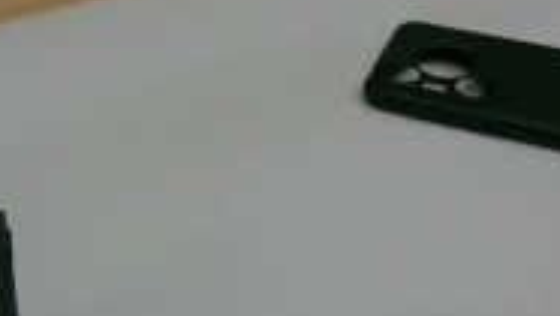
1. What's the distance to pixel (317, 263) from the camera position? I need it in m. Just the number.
0.244
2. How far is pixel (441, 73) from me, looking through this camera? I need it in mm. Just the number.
327
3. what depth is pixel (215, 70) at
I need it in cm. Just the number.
34.8
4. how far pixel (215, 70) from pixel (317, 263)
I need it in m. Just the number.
0.143
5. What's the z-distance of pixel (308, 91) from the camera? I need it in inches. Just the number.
13.1
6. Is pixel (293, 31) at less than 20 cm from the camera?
No.
